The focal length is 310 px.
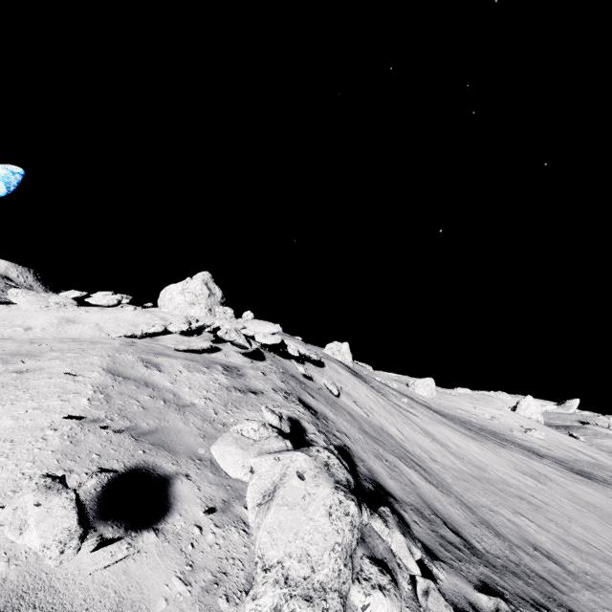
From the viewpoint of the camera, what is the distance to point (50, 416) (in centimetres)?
372

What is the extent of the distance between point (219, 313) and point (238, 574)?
46.7 ft

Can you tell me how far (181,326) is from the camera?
8.22m

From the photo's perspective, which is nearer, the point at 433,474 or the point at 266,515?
the point at 266,515

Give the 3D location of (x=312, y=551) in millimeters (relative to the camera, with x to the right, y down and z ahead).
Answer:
(47, 1863, 2324)

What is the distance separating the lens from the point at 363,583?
251cm

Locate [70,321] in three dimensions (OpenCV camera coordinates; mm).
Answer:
(-9490, 635, 12320)

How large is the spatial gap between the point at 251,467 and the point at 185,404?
3.01 metres

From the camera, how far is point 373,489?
18.2 ft

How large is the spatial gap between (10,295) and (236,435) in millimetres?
16126

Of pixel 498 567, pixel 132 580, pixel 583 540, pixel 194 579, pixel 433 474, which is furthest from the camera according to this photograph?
pixel 583 540

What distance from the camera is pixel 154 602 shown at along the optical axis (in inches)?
87.9

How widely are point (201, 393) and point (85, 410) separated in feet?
7.83

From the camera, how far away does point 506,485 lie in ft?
41.8

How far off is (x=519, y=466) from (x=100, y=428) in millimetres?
21084

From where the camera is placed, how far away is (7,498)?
8.14 feet

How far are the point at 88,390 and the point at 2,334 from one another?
909cm

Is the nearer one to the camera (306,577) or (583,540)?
(306,577)

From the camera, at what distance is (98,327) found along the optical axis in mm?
12117

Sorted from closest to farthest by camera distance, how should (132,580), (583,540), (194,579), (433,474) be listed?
1. (132,580)
2. (194,579)
3. (433,474)
4. (583,540)

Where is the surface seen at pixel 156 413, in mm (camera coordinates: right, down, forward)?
(-2346, 1686, 4797)

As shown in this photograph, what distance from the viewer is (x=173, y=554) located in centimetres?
264

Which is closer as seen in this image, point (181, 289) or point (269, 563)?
point (269, 563)
